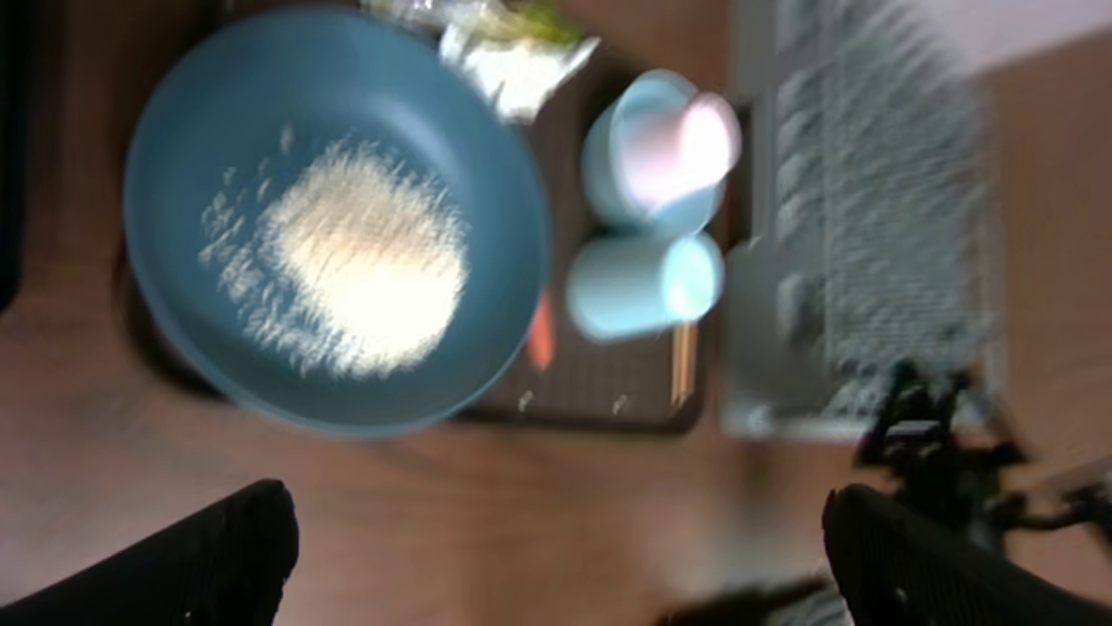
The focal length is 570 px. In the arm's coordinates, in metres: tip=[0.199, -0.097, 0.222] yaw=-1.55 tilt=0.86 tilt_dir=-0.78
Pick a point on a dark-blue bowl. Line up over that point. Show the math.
Dark-blue bowl: at (310, 70)
Going straight down, the gripper lands at: (252, 416)
Offset right in the picture ≈ 0.013 m
Offset up in the picture ≈ 0.176 m
Picture right, in the arm's axes = (cos(yaw), sin(yaw)) = (cos(-1.55), sin(-1.55)) = (0.021, -1.000)
Picture up, in the arm's axes = (-sin(yaw), cos(yaw)) = (1.000, 0.021)
Move = offset right × picture right + offset up × picture up = 0.013 × (0.021, -1.000) + 0.176 × (1.000, 0.021) = (0.176, -0.009) m
Goal = tip + move = (0.199, -0.097) + (0.176, -0.009) = (0.375, -0.106) m
Length of the move = √(0.176² + (-0.009)²) = 0.176 m
Already lined up (within 0.02 m)? 0.176 ≥ 0.02, so no
